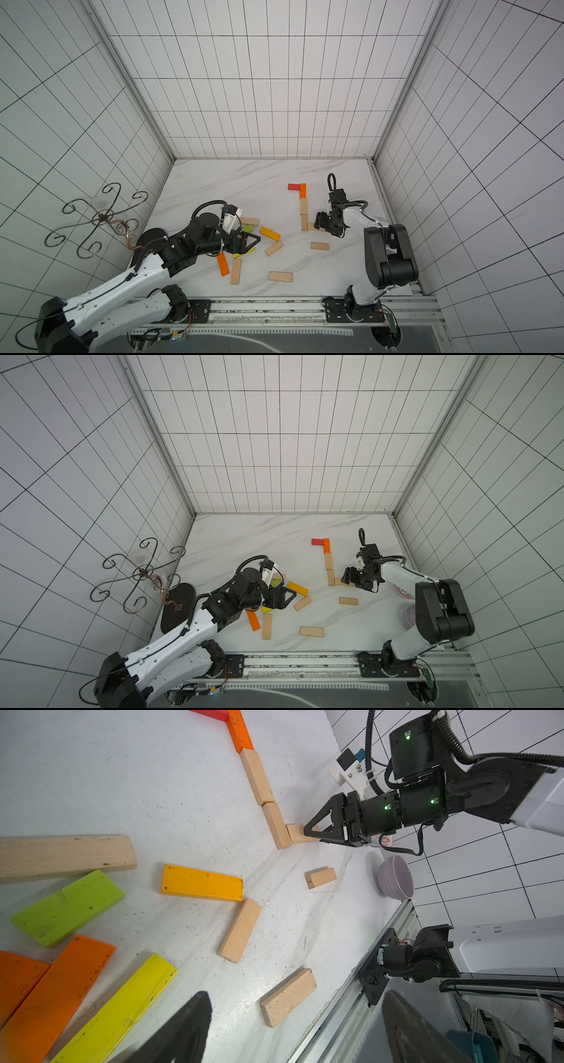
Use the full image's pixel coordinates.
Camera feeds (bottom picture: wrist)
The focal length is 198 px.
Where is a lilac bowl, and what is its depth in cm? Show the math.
Pixel: (395, 878)
Endpoints: (387, 859), (400, 899)
Span in pixels = √((400 - 387)² + (899 - 859)²) = 42 px
Actual span ≈ 10.3 cm
Depth = focal length · actual span / span in pixels = 198 · 10.3 / 42 = 48.6 cm
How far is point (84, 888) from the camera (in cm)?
16.9
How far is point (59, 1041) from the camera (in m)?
0.150
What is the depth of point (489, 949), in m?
0.304
